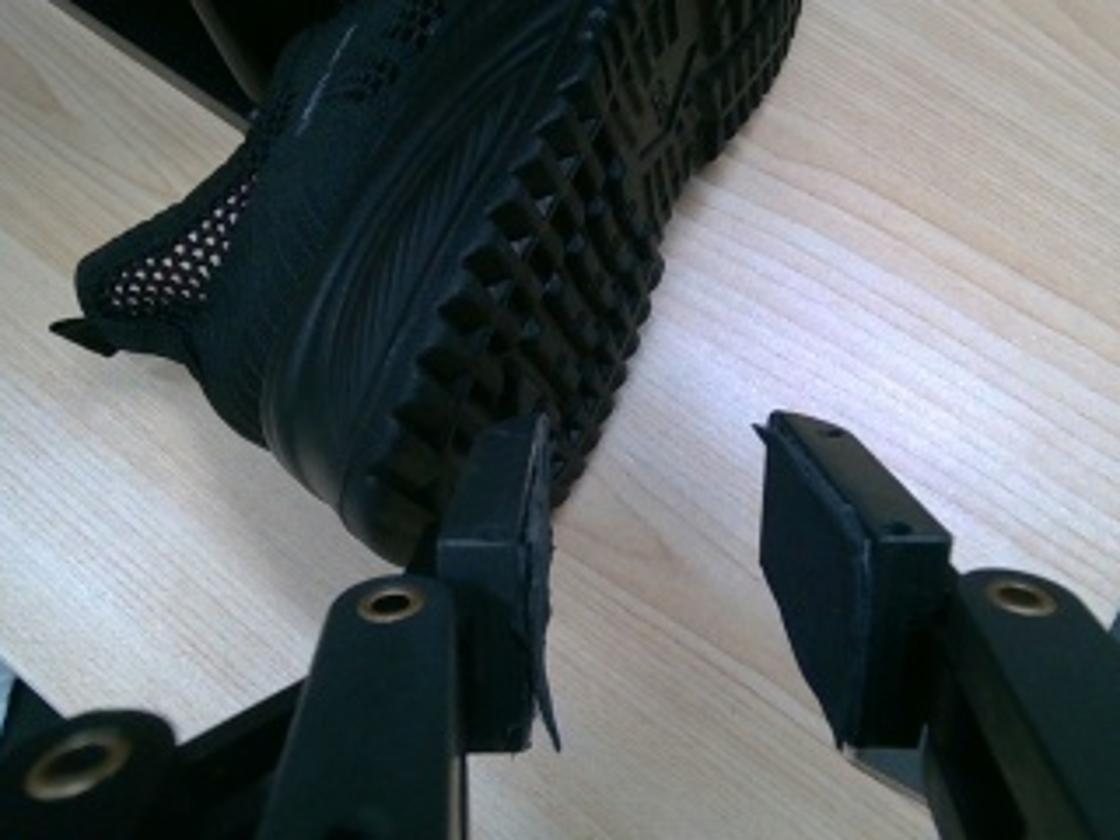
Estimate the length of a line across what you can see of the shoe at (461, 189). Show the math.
True size ≈ 11.1 cm
Edge pixels: (281, 65), (644, 315)
Size in pixels = √((644 − 281)² + (315 − 65)²) = 441 px
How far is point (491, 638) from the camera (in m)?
0.07
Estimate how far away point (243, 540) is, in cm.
19.6
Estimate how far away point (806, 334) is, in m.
0.22
